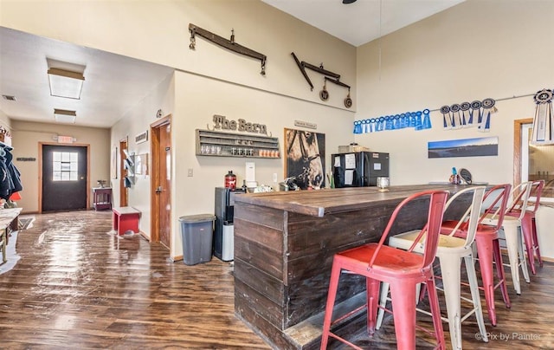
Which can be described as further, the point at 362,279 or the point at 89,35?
the point at 89,35

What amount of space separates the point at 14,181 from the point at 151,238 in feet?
6.39

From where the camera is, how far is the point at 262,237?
1.82 m

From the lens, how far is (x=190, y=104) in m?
3.64

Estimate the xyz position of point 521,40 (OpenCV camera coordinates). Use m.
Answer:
(3.40, -1.87, 3.78)

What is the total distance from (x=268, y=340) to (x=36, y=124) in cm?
887

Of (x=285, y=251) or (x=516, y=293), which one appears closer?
(x=285, y=251)

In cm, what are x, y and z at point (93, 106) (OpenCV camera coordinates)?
(-387, -144, 575)

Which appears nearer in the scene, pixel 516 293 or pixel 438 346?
pixel 438 346

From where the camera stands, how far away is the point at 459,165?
4.36 meters

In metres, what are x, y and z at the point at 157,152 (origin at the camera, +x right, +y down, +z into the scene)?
(-1.98, -0.36, 4.49)

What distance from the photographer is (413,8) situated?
14.7ft

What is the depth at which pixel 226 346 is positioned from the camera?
1.81m

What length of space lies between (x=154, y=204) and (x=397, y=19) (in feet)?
17.3

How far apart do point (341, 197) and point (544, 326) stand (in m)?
1.90

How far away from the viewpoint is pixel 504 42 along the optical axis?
3920 millimetres

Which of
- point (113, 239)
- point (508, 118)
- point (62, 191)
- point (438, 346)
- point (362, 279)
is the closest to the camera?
point (438, 346)

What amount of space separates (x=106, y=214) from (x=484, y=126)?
28.0ft

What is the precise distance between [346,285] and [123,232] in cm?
437

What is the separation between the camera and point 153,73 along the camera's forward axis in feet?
12.1

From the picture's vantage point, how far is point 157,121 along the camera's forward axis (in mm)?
4168

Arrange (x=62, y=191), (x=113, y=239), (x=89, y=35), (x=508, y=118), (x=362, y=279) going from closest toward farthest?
(x=362, y=279), (x=89, y=35), (x=508, y=118), (x=113, y=239), (x=62, y=191)

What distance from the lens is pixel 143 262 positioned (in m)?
3.47
